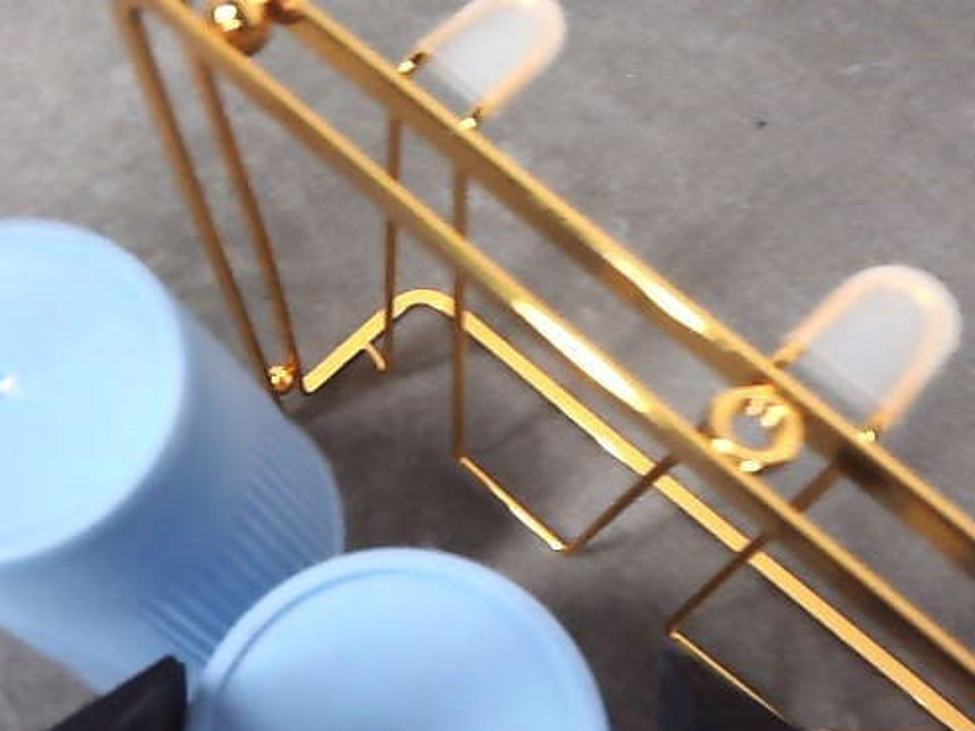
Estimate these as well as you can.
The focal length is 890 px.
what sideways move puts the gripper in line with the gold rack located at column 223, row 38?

Left 3.0cm

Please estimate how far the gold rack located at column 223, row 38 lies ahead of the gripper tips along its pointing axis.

About 4.3cm

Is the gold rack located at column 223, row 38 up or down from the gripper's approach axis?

Up

